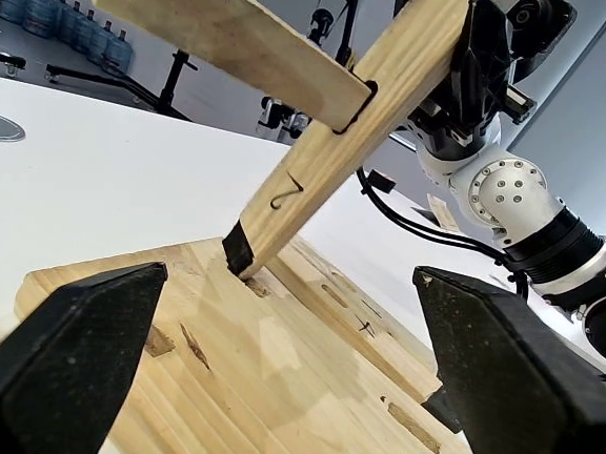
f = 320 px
What's nearer the camera in this picture, the board at <277, 392> or the surface at <508, 234>?
the board at <277, 392>
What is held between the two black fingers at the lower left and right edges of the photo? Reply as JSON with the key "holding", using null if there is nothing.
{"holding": null}
Quick one: the surface at <289, 288> nearer the lens than the surface at <489, 85>? Yes or no?
no
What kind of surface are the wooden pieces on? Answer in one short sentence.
They are on a white tabletop.
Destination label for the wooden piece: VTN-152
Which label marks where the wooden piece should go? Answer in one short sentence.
The wooden piece should go to VTN-152.
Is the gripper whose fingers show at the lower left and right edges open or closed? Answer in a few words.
It is open.
The spot at <382, 88>: more than 11 cm from the lens or not? Yes or no?
yes
